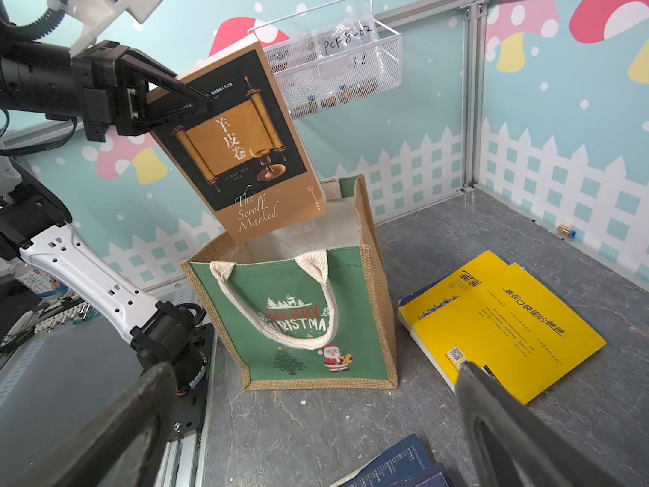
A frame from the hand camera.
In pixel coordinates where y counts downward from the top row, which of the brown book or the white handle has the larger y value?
the white handle
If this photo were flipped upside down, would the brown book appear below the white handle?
yes
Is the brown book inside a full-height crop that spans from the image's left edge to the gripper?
yes
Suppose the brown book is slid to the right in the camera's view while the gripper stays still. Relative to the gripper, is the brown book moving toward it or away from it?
toward it
